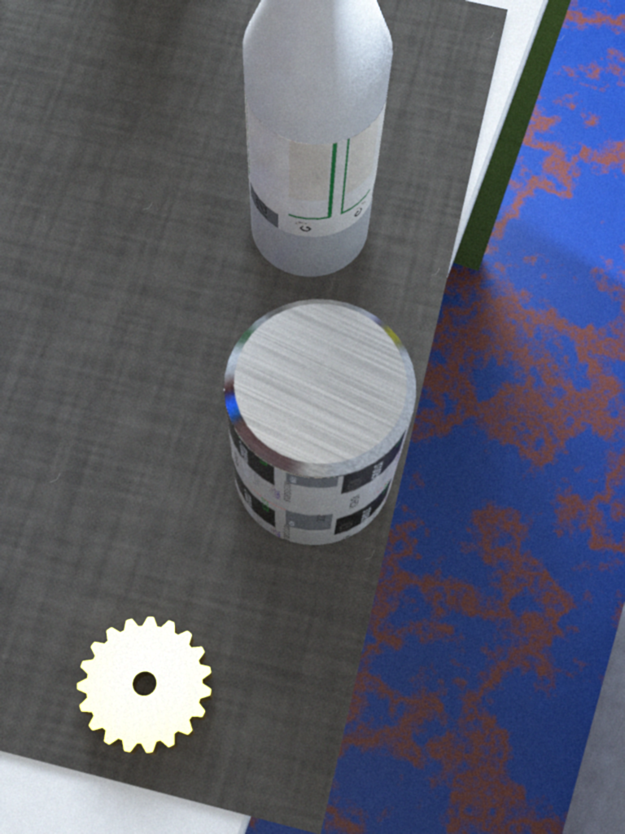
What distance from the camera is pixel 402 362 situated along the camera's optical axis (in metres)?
0.438

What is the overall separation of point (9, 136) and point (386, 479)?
11.27 inches

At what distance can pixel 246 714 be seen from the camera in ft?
1.628

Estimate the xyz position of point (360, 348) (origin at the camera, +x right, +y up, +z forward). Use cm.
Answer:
(1.8, 2.6, 43.9)

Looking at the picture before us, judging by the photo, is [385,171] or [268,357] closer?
[268,357]

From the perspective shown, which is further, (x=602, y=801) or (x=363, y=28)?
(x=602, y=801)

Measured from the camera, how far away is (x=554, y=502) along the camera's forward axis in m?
1.389

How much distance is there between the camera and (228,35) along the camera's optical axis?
62.4 cm

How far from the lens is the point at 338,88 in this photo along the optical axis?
438 mm

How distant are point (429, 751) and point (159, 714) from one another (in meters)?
0.862

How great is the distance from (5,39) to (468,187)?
26.4 centimetres

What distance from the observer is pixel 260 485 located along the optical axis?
0.461 meters

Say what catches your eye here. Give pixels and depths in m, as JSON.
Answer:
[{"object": "can", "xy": [317, 418], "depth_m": 0.428}]

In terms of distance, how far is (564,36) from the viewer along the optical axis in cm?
163.8

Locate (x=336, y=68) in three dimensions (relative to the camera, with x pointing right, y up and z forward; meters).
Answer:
(0.009, 0.132, 0.431)

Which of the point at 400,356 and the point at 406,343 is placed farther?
the point at 406,343

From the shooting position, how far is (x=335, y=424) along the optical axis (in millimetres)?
428
